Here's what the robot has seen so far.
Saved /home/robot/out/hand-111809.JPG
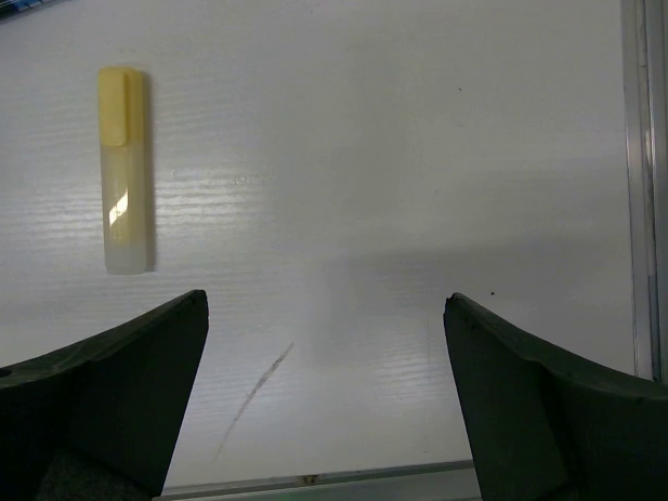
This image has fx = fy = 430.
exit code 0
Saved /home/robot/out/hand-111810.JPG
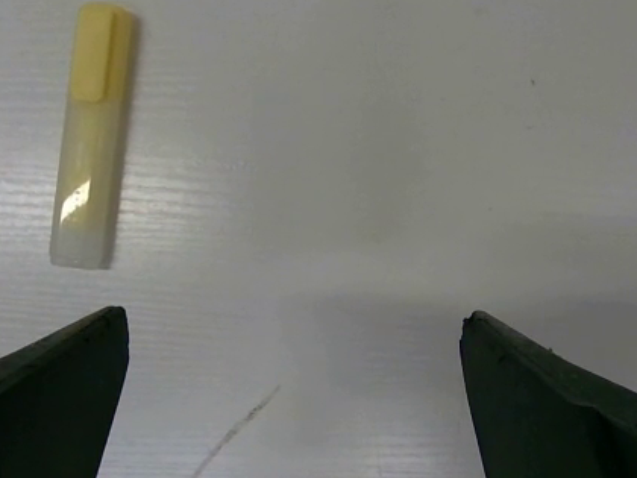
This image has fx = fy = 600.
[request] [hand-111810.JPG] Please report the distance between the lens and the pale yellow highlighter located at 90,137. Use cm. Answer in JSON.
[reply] {"answer_cm": 26.1}
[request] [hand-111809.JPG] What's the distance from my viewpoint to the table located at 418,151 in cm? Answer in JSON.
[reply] {"answer_cm": 24.9}
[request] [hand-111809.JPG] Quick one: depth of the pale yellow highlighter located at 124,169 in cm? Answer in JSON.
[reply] {"answer_cm": 24.1}
